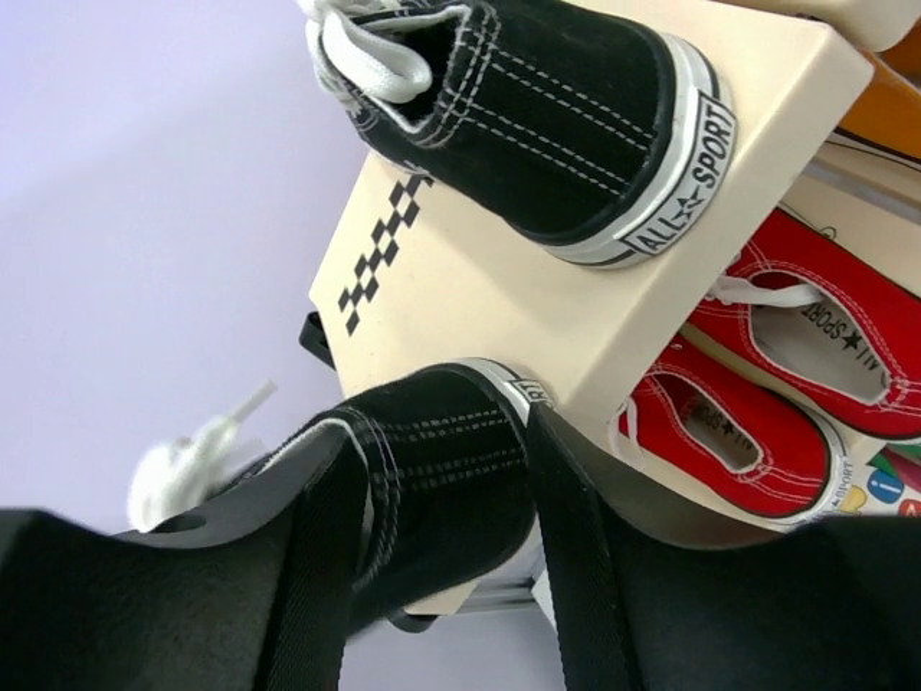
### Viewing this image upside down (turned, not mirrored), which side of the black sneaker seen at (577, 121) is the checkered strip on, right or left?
right

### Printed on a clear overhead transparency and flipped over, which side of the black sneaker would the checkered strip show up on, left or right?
right

